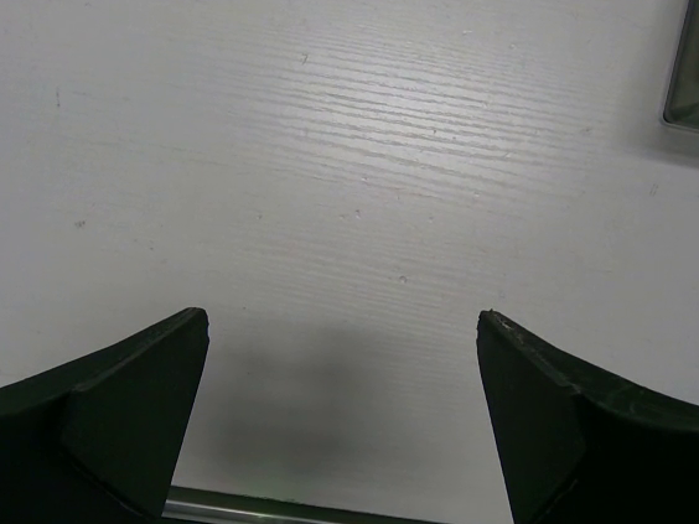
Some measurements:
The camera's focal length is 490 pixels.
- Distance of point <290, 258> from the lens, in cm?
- 25.6 cm
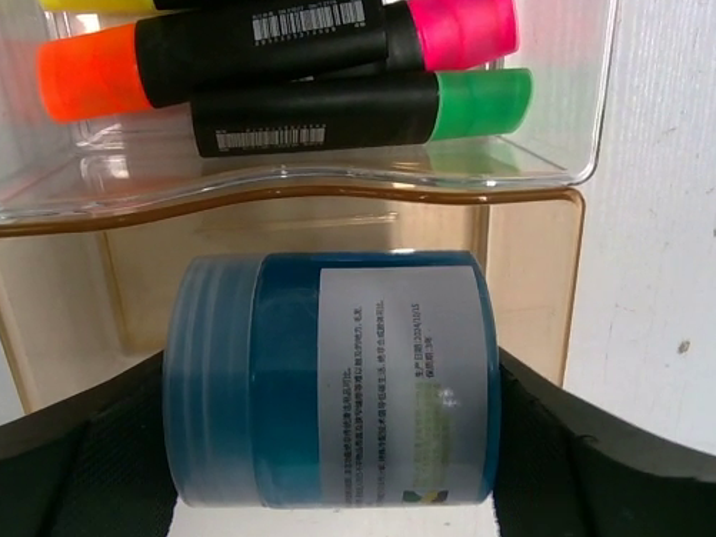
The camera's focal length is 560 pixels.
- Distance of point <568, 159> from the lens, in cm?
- 21.5 cm
